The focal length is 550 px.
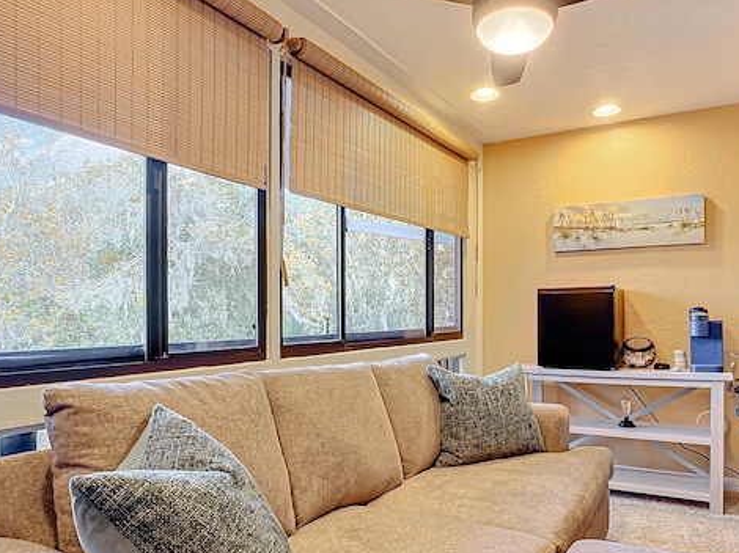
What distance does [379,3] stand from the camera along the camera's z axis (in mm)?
2494

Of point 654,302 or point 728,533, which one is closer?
point 728,533

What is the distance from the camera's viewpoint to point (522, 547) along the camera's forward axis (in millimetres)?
1467

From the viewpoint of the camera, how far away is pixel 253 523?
41.1 inches

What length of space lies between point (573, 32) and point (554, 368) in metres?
2.02

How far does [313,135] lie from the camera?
103 inches

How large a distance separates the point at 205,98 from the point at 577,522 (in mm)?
2011

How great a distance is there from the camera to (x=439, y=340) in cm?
380

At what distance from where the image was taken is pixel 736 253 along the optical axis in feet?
11.1

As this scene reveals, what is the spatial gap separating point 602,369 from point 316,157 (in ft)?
7.26

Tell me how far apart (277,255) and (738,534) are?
2682 mm

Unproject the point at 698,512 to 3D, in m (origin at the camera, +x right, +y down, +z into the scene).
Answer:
(1.87, 1.34, 2.92)

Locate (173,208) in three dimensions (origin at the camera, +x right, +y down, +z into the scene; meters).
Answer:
(-0.72, -0.25, 2.11)

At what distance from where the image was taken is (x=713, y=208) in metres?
3.46

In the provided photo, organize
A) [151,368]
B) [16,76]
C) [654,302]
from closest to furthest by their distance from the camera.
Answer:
[16,76] < [151,368] < [654,302]

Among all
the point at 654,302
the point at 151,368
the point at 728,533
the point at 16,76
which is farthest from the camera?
the point at 654,302

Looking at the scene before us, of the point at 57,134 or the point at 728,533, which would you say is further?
the point at 728,533

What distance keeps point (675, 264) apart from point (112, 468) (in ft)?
11.5

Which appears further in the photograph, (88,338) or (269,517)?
(88,338)

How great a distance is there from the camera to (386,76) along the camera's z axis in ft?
10.5

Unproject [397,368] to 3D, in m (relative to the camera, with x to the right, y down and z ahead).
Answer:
(0.12, 0.41, 2.40)

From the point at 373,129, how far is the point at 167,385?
6.42ft

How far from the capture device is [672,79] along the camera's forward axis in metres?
3.09
